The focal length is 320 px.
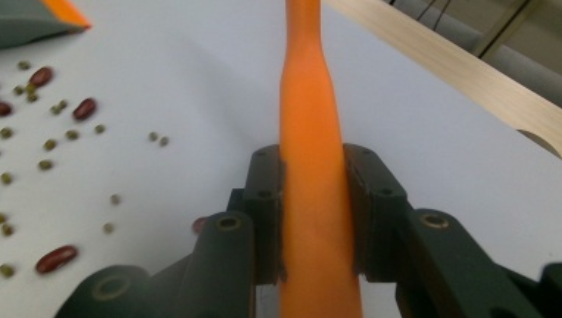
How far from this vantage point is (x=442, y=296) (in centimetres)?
5.3

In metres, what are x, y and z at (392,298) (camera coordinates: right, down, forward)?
(0.051, 0.064, 0.148)

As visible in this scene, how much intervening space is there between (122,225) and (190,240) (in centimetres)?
3.2

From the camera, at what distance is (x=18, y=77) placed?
18.4cm

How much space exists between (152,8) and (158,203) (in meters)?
0.17

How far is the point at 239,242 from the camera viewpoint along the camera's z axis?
0.06m

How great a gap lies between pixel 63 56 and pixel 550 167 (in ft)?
1.09

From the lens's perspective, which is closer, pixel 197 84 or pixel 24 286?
pixel 24 286

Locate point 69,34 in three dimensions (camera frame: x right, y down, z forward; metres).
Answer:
(-0.141, -0.083, 0.210)

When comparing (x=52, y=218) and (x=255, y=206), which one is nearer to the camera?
(x=255, y=206)

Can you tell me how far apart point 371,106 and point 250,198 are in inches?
6.61

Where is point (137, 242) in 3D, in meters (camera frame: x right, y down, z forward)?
(-0.065, 0.038, 0.145)

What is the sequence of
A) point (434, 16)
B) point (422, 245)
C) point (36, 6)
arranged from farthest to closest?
point (434, 16) > point (36, 6) > point (422, 245)

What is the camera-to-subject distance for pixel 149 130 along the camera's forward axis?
0.588ft

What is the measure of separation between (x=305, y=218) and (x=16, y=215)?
5.38 inches

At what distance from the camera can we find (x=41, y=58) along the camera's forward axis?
7.66 inches

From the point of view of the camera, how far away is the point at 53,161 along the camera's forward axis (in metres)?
0.16

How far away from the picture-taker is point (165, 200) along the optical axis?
0.16m

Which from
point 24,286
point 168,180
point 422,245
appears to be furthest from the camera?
point 168,180

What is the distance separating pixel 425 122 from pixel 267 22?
0.473ft

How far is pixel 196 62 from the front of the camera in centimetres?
21.6

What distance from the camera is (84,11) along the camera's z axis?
8.89 inches

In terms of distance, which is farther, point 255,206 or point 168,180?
point 168,180
